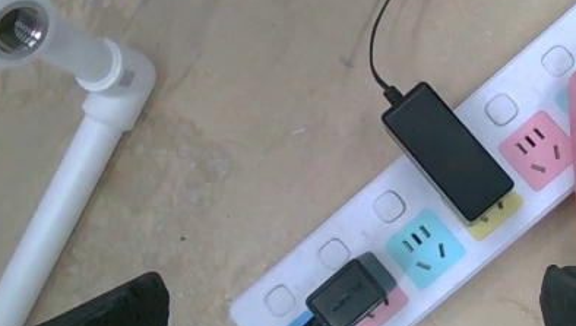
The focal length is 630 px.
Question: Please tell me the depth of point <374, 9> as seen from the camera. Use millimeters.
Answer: 404 millimeters

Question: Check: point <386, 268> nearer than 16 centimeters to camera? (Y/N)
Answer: N

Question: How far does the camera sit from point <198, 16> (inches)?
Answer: 17.5 inches

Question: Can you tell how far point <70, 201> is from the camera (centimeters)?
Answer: 43.5 centimeters

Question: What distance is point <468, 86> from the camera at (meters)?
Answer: 0.378 meters

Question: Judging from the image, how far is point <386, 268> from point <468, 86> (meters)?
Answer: 0.123 meters

